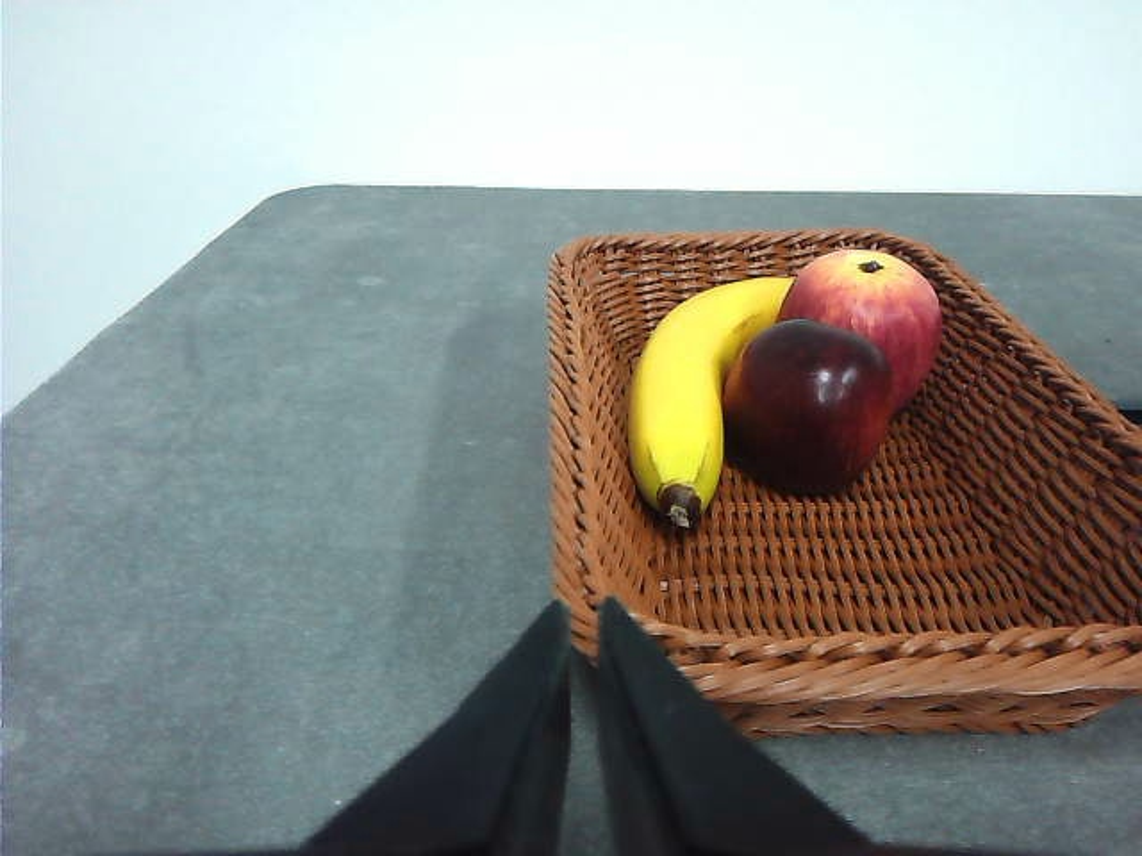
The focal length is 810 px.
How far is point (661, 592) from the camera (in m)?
0.276
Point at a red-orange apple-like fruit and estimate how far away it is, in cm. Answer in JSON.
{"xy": [866, 293], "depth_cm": 33.5}
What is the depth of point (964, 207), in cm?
67.1
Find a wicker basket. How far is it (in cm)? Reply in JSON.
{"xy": [957, 592], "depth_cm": 27.9}
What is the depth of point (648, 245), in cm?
42.6
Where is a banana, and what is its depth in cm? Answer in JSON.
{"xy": [696, 343], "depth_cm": 35.2}
